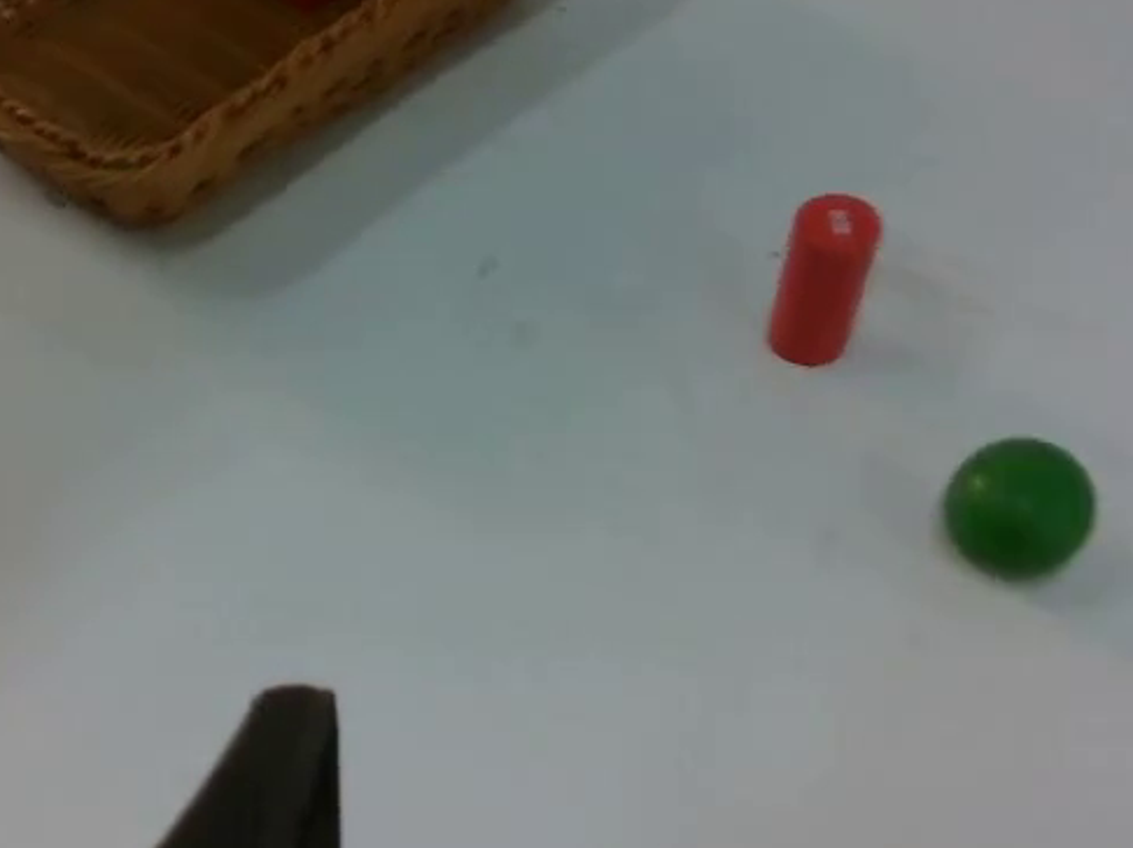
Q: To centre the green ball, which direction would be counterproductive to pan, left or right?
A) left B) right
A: A)
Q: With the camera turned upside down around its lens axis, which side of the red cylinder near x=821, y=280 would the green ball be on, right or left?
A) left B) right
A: A)
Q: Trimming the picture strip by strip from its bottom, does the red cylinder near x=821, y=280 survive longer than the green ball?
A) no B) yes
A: B)
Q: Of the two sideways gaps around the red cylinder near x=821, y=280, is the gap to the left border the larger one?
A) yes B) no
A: A)
